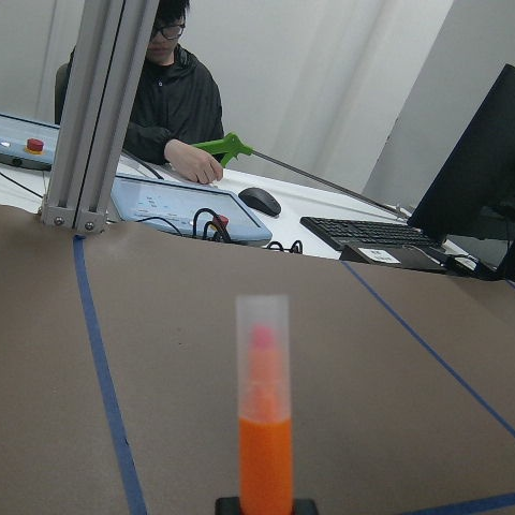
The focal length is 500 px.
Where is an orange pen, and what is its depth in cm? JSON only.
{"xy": [263, 313], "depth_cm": 14.4}
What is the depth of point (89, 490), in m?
0.290
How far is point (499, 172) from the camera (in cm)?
97.0
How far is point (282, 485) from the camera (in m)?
0.141
